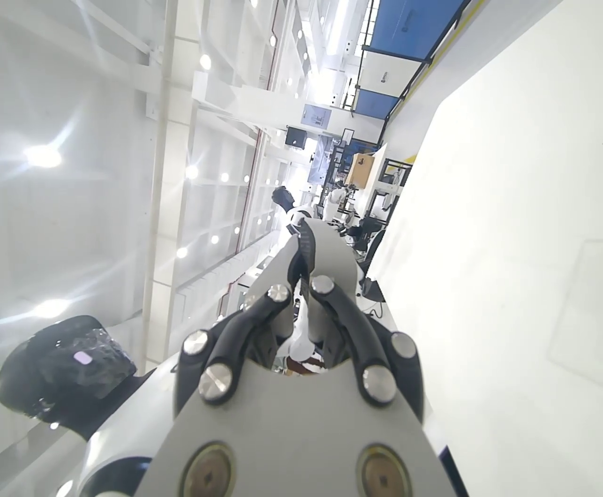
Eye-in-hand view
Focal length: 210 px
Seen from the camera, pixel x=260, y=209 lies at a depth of 571.2 centimetres.
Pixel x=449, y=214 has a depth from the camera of 41.0 centimetres.
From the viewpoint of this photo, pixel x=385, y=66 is 341.3 centimetres away.
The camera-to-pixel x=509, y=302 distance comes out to 23.7 centimetres.
